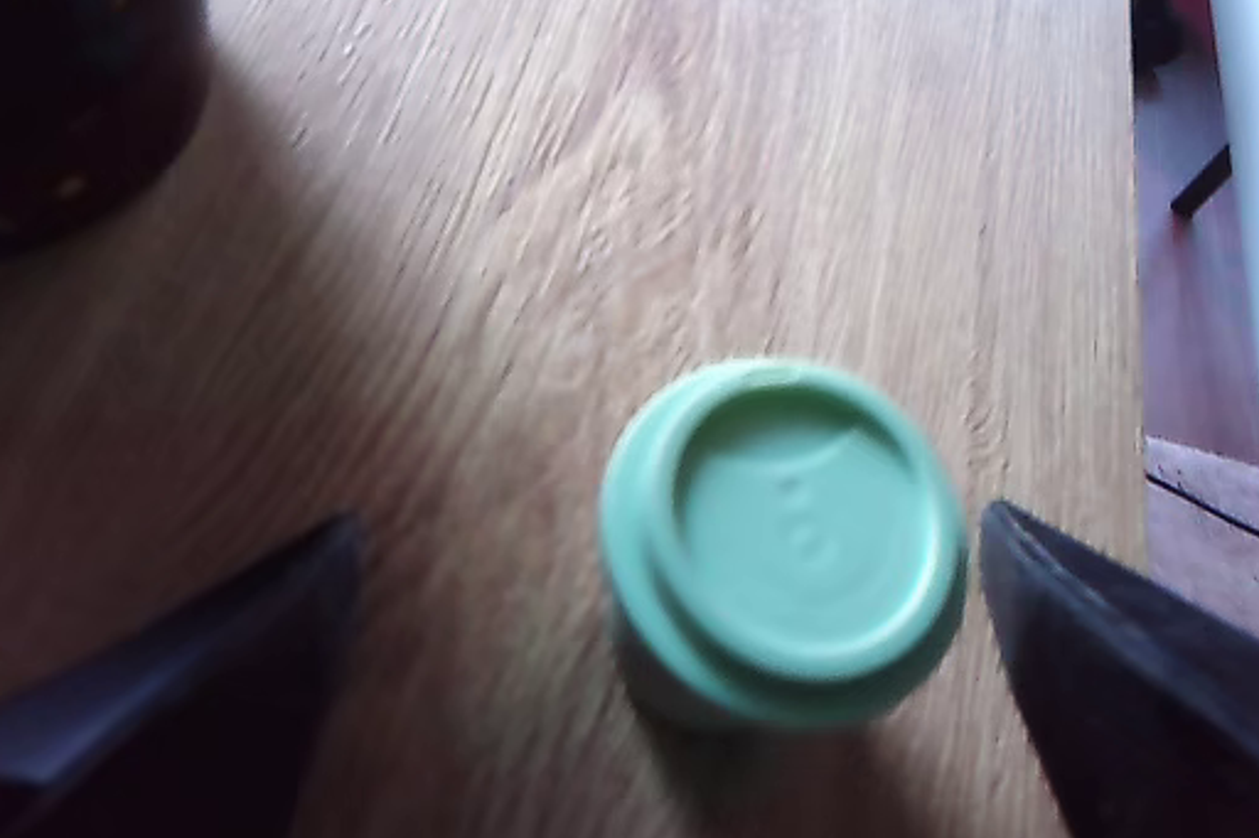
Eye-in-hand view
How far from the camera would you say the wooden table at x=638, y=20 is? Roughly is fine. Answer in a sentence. The wooden table at x=638, y=20 sits about 20cm away.
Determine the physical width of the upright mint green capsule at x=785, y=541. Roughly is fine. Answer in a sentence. I'd estimate 4cm.
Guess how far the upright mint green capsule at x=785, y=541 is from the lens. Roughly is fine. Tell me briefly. 11cm.
